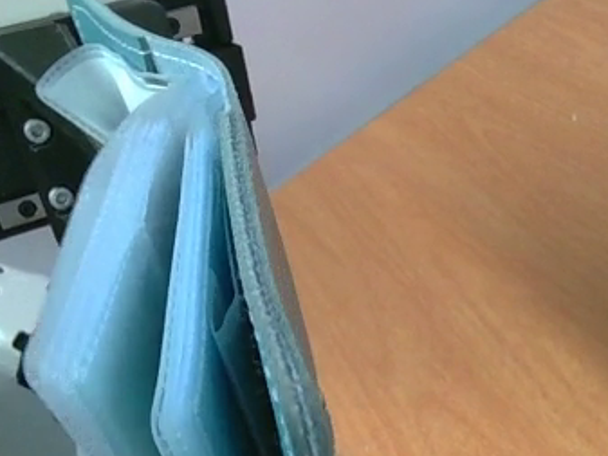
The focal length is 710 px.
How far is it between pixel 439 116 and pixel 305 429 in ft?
2.199

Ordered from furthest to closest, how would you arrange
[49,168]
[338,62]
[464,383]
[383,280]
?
1. [338,62]
2. [383,280]
3. [464,383]
4. [49,168]

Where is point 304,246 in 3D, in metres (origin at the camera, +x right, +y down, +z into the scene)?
(0.000, 0.018, 0.678)

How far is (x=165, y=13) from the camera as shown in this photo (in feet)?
0.698

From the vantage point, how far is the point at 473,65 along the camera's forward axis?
2.474 ft

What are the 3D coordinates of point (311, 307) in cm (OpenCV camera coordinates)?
(0.6, 6.9, 60.8)

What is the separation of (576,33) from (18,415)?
0.675m

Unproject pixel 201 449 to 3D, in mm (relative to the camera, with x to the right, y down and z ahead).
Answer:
(-11, 25, 77)

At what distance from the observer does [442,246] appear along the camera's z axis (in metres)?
0.579

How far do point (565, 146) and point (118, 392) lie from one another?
0.565 m

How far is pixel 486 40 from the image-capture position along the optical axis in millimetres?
780

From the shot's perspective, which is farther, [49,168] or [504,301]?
[504,301]

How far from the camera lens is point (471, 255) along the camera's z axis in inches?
21.77

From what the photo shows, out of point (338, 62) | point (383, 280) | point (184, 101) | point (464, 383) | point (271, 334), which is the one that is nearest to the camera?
point (271, 334)

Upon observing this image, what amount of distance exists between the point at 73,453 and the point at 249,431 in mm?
604

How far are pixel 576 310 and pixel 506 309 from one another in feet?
0.164

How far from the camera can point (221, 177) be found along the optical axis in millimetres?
101

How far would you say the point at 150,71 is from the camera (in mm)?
139

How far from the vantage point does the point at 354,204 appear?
0.683 m

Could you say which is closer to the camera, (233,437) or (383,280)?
(233,437)

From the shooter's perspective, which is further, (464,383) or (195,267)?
(464,383)

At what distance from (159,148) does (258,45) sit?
699 mm

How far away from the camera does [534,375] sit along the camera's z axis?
446mm
